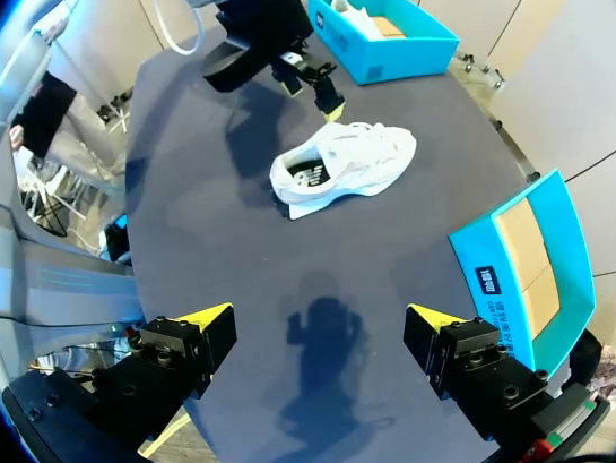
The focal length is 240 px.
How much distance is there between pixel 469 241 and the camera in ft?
1.13

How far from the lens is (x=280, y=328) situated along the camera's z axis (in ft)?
1.29

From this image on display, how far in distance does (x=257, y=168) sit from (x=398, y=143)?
0.28 metres

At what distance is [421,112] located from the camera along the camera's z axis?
0.48m

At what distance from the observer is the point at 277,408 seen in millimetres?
357

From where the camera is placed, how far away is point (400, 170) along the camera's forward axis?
404 millimetres

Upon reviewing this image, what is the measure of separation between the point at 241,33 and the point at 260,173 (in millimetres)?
312

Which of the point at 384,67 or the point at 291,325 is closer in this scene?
the point at 291,325

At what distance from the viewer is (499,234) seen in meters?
0.27

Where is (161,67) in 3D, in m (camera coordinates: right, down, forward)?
(-0.539, -0.573, 0.578)

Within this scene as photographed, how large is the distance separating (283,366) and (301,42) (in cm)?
46.7

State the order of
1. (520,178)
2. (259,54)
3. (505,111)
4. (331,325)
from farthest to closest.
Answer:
1. (505,111)
2. (520,178)
3. (331,325)
4. (259,54)

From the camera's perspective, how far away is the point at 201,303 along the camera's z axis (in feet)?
1.33

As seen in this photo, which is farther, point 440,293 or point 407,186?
point 407,186

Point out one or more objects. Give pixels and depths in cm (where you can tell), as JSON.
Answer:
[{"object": "empty box", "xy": [520, 272]}, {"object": "shoe", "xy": [345, 164], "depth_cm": 33.0}]

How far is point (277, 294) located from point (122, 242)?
0.97 metres

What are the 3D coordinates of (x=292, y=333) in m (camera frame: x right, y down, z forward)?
(-0.029, 0.178, 0.390)

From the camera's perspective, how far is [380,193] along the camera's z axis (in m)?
0.44
